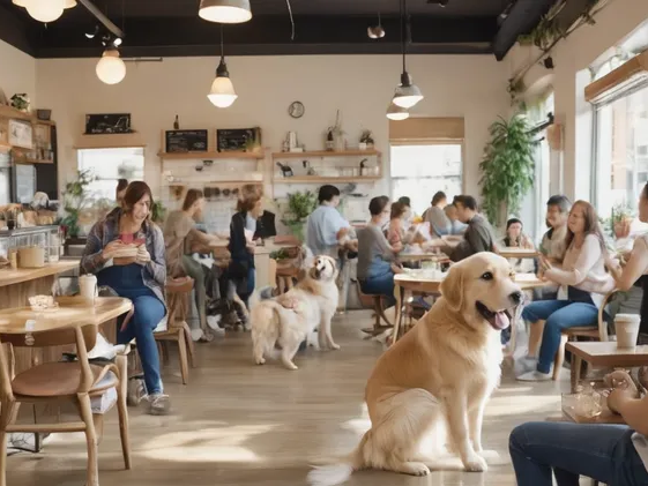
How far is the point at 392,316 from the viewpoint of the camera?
793cm

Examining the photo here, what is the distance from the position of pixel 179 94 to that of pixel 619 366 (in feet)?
28.3

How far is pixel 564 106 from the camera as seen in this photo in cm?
756

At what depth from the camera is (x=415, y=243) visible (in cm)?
814

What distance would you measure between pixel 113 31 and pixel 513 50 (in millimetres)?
5198

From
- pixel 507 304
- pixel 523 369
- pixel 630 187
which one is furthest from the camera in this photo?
pixel 630 187

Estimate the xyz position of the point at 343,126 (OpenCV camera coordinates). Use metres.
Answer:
(0.28, -1.66, 10.31)

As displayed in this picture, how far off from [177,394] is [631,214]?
4078mm

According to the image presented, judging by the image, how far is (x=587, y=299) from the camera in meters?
5.07

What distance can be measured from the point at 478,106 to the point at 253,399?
6.80 metres

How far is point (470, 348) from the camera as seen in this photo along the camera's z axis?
10.5 ft

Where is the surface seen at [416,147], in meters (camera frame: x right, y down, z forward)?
(1.34, -1.39, 10.45)

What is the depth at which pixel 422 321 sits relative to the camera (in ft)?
11.1

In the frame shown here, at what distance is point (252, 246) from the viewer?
292 inches

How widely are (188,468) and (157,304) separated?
4.57 feet

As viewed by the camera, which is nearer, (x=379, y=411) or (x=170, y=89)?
(x=379, y=411)

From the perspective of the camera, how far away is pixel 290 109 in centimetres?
1035

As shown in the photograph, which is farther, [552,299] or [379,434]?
[552,299]

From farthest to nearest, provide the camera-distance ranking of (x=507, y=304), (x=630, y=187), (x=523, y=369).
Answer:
(x=630, y=187), (x=523, y=369), (x=507, y=304)

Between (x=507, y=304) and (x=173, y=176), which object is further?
(x=173, y=176)

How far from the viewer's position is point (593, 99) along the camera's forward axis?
263 inches

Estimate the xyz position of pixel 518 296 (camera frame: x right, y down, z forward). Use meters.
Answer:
(0.84, 0.23, 3.12)

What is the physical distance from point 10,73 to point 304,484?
8.10 metres
